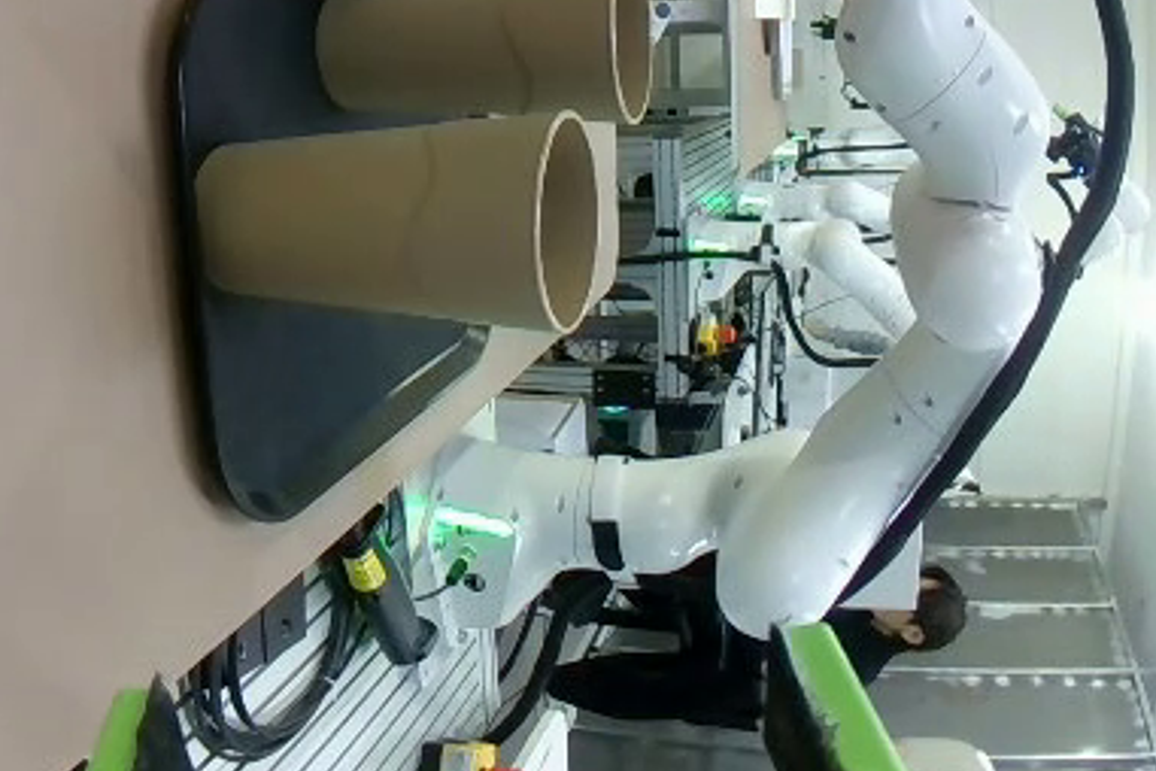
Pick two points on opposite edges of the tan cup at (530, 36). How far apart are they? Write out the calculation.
Real span ~ 16.1 cm
Endpoints: (320, 36), (647, 36)
Span in the image = 647 - 320 = 327 px
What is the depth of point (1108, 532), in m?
4.805
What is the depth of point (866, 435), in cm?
81.4
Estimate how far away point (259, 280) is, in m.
0.438
